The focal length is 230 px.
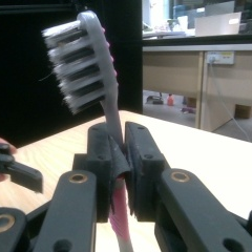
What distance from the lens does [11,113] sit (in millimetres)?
1267

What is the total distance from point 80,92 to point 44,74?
1.396 metres

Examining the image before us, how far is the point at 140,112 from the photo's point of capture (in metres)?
1.613

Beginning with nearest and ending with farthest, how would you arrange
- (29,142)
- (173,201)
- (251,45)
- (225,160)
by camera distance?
(173,201), (225,160), (251,45), (29,142)

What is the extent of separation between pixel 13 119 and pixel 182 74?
1.282 m

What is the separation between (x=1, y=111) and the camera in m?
1.227

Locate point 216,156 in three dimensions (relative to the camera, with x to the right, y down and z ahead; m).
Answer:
(0.169, 0.059, 0.456)

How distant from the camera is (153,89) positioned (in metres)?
2.089

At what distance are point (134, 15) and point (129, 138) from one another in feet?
4.701

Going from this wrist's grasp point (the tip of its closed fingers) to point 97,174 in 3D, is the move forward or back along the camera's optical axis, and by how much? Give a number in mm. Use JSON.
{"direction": "back", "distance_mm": 37}

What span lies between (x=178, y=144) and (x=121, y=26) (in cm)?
115.2

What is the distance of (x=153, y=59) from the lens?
1.974 m

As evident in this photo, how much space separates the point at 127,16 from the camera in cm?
139.1

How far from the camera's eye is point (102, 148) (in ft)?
0.271

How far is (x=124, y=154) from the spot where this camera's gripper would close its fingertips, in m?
0.015

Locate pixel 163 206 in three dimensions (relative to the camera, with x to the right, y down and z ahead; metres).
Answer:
(0.012, 0.026, 0.075)

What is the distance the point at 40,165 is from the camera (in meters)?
0.452

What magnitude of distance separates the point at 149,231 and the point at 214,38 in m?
1.084

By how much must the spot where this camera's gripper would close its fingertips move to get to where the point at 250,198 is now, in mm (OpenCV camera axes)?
(182, 96, 238)

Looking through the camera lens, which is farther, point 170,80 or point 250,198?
point 170,80

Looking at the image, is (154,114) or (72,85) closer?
(72,85)

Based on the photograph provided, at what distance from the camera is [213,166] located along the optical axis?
428 mm

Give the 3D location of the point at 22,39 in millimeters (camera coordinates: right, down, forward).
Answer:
(-582, -491, 1221)

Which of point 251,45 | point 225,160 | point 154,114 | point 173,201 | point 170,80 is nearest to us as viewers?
point 173,201

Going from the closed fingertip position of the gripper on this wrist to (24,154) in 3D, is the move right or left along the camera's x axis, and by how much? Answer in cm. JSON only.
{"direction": "left", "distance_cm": 22.4}

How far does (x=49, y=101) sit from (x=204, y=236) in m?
1.472
